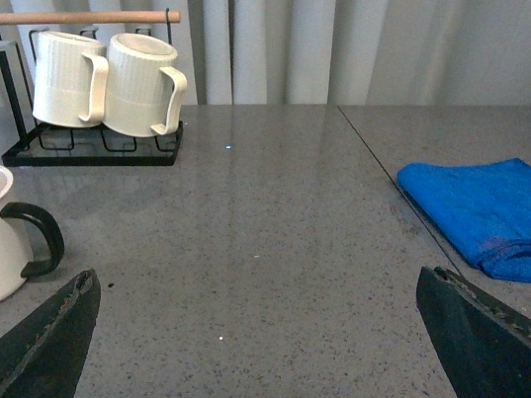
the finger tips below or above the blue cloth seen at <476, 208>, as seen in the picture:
Below.
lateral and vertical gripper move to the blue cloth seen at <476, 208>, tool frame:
24.0 cm right / 13.3 cm down.
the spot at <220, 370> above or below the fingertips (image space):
Below.
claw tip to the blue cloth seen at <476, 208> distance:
36.3 cm.
